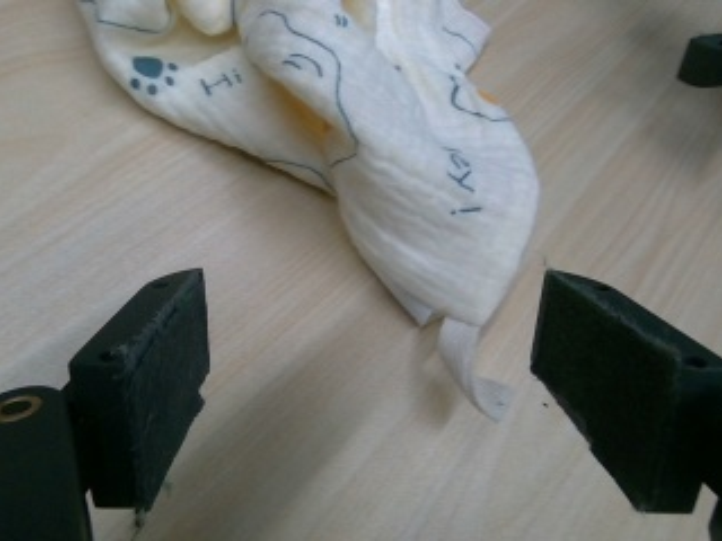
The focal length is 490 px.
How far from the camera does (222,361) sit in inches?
5.13

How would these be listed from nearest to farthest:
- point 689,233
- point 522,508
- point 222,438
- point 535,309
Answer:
point 222,438
point 522,508
point 535,309
point 689,233

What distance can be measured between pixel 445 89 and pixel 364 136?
6.8 cm

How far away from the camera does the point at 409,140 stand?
13.0 cm

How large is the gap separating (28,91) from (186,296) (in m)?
0.109

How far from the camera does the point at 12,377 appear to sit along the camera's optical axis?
11.1 centimetres

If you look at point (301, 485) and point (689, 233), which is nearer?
point (301, 485)

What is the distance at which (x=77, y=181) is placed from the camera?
0.447 feet

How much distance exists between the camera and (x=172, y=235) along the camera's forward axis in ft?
0.458

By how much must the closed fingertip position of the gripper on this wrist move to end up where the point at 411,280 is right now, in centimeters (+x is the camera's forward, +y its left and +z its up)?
(3.2, -1.2, 0.3)

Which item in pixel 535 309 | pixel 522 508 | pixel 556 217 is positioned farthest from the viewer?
pixel 556 217

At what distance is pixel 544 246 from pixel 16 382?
17.5 cm

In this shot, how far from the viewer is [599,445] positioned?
85 millimetres

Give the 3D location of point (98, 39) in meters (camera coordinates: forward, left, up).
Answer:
(0.144, 0.081, 0.072)

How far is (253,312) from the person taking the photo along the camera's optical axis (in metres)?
0.139

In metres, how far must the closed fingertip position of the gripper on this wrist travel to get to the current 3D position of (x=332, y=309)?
0.037

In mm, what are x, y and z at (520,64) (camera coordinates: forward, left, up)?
(235, -75, 98)

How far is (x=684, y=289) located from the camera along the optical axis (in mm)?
208

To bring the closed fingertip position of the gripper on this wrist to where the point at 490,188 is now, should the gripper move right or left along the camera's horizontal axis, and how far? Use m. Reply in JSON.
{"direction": "right", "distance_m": 0.035}

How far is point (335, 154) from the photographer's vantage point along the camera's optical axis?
13.4 centimetres

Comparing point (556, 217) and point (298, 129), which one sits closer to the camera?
point (298, 129)

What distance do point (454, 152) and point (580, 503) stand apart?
0.112 m

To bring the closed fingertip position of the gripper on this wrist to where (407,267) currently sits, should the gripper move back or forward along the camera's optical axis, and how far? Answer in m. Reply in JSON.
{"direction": "forward", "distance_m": 0.031}

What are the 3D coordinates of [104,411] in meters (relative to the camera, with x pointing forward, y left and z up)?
(0.064, 0.035, -0.019)

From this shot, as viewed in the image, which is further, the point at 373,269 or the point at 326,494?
the point at 373,269

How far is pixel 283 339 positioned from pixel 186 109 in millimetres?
80

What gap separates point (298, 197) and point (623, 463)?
0.116 meters
